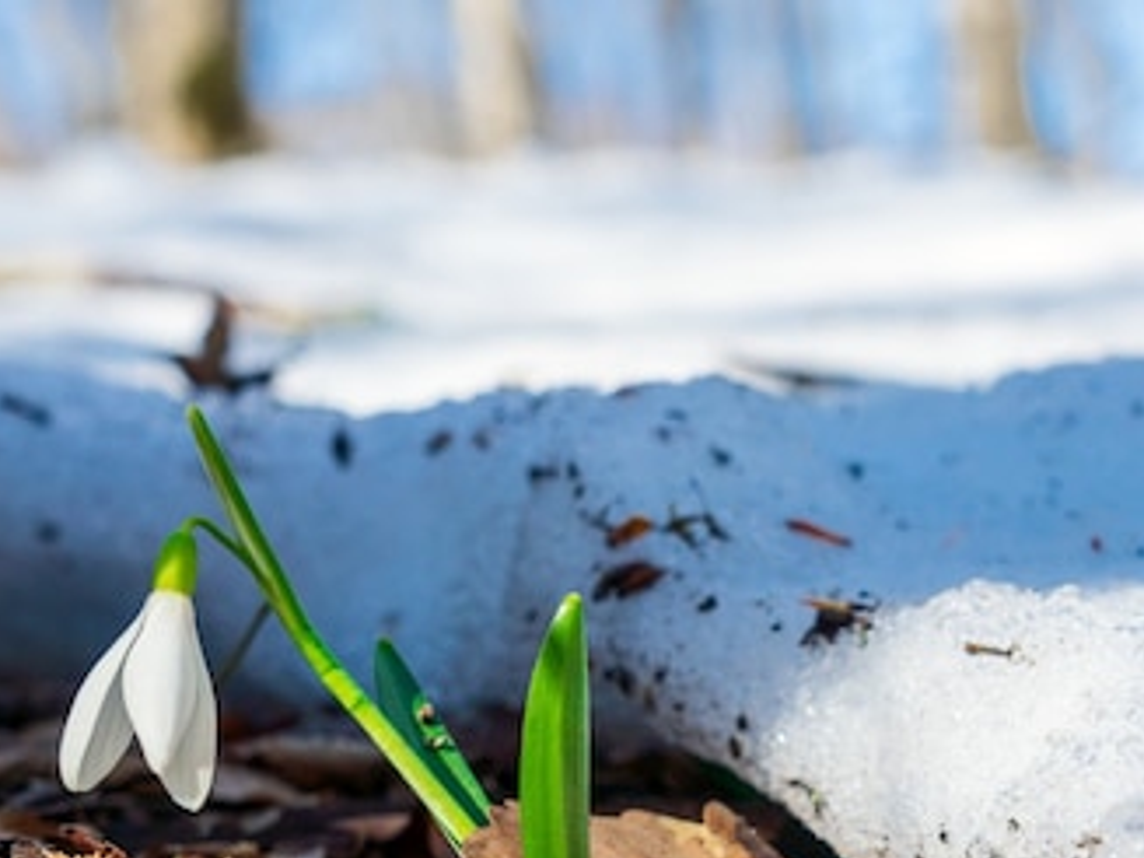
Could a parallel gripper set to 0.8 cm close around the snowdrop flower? nope
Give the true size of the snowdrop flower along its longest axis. about 3.8 cm
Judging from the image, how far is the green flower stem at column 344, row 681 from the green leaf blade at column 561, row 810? about 4.3 cm
